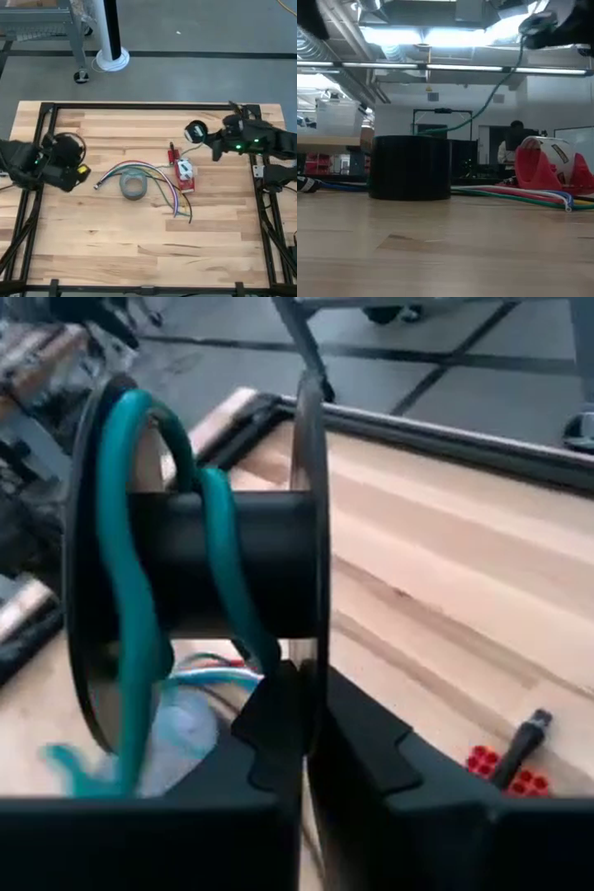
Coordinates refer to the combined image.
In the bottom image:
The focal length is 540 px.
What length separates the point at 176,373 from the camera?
11.803ft

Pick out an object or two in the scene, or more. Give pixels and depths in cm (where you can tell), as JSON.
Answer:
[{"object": "black spool", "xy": [200, 560], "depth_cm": 10.1}, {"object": "green cord", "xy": [126, 545]}]

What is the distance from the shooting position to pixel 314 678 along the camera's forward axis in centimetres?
8.7

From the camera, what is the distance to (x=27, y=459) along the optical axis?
6.944 ft

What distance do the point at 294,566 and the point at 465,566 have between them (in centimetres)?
37.3

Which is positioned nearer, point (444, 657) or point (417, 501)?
point (444, 657)

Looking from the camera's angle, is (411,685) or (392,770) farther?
(411,685)

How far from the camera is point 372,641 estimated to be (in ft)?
1.452

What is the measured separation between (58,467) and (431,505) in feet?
6.631

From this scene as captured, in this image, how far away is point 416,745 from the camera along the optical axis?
7.0 centimetres

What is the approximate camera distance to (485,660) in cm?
38.8

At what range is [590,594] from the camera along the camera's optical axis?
38.3cm

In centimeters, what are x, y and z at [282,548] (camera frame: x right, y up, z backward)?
(-0.3, 0.9, -10.1)

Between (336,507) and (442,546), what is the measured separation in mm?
140

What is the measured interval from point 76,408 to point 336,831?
2667 mm

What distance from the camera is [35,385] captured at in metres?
1.805

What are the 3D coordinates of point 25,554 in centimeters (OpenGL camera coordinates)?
(-32.1, 4.8, -60.7)

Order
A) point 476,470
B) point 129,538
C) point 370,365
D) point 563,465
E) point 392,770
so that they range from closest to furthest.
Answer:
1. point 392,770
2. point 129,538
3. point 563,465
4. point 476,470
5. point 370,365
